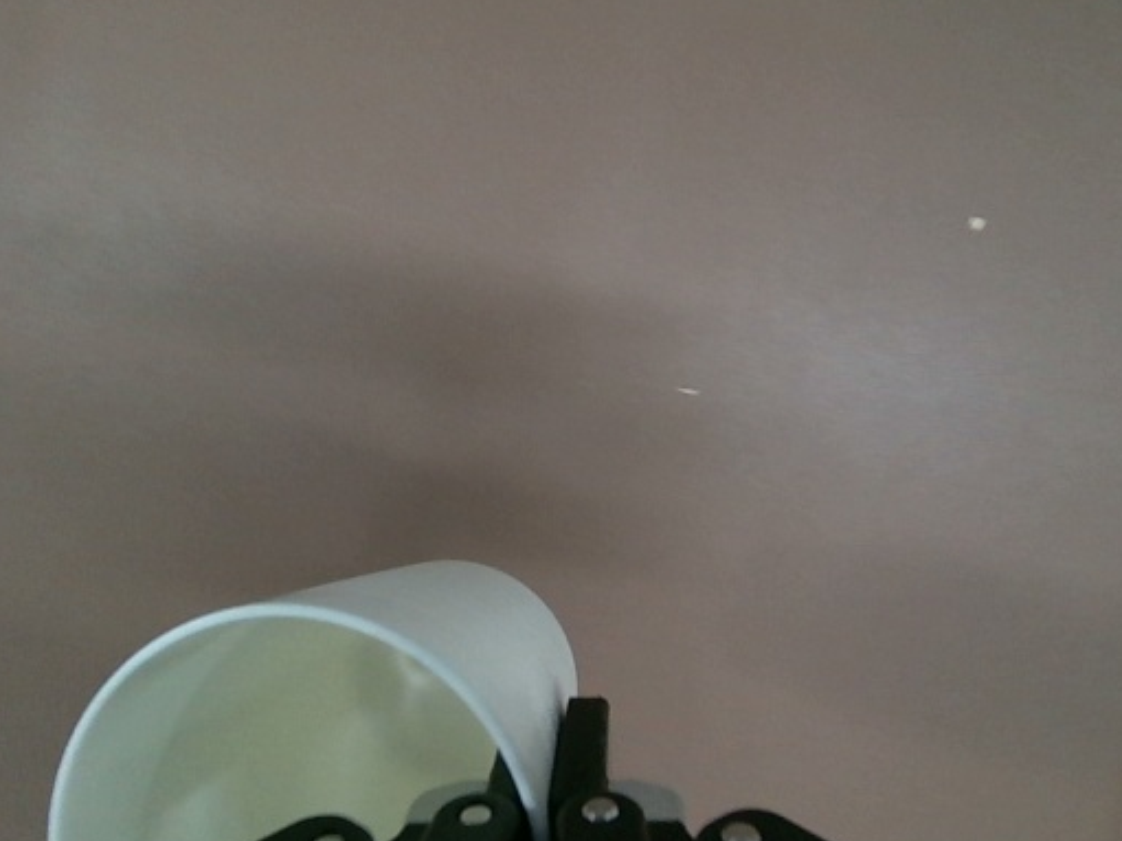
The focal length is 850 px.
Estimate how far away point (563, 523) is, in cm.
34.3
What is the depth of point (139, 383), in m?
0.345
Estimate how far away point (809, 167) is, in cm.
32.6
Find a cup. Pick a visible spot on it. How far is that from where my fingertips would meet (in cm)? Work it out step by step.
Where the fingertips would meet: at (557, 743), depth ≈ 16.4 cm
Cup: at (356, 694), depth ≈ 19.7 cm
Ahead = object depth − fingertip depth = 19.7 − 16.4 = 3.3 cm
Right of the fingertips ≈ -4.9 cm
Down from the fingertips ≈ 0.1 cm
Total distance = √(ahead² + right² + down²) = √(3.3² + (-4.9)² + 0.1²) = 5.9 cm
